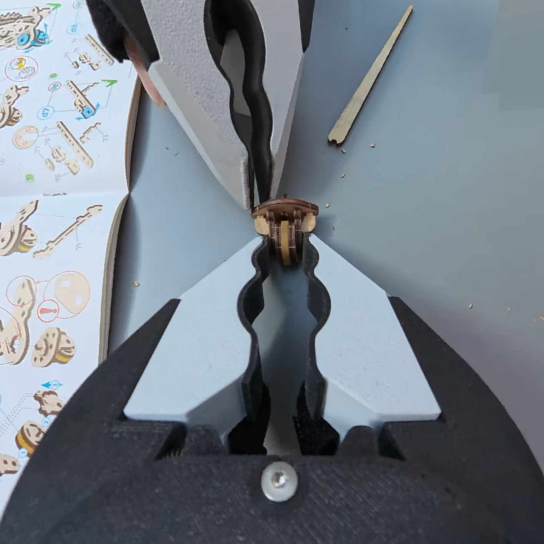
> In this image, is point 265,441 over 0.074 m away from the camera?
Yes
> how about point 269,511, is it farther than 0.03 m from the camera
Yes
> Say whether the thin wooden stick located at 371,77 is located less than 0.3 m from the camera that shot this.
Yes
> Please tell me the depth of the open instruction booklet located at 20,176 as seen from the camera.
Roughly 0.180 m from the viewpoint.
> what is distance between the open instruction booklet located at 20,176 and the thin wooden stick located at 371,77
About 0.204 m.
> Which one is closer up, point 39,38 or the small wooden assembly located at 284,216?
The small wooden assembly located at 284,216.
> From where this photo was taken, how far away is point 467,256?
0.145 m or so.
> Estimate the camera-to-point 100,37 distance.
Roughly 0.127 m.
